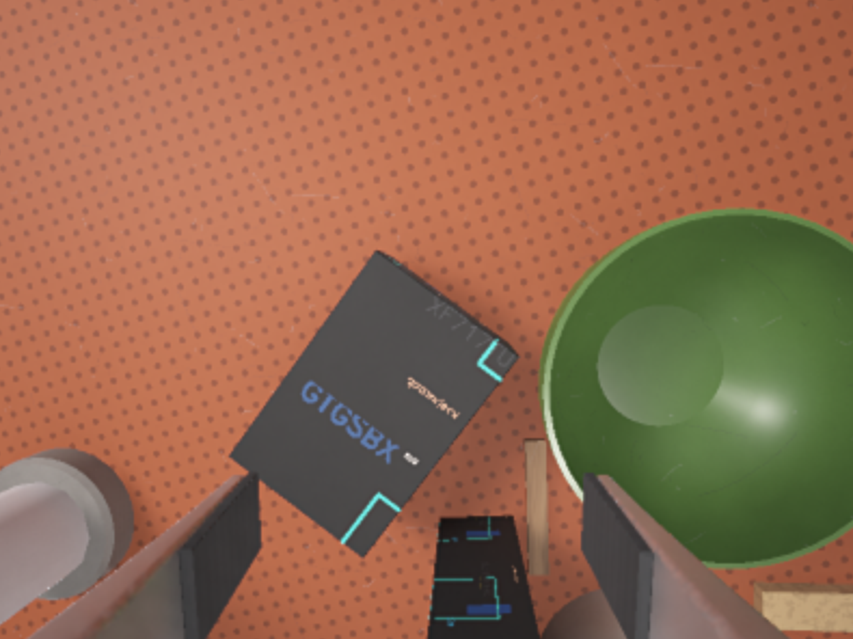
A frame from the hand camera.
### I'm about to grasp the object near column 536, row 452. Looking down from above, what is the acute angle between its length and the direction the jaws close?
88°

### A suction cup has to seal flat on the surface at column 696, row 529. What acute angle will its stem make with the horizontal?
13°

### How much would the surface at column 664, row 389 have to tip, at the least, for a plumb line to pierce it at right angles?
0°

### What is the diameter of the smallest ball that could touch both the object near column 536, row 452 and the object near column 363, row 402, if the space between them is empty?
4.1 cm

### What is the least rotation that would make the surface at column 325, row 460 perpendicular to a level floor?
90°

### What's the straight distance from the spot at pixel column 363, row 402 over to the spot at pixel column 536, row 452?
11.0 cm

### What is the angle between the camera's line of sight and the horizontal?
84°

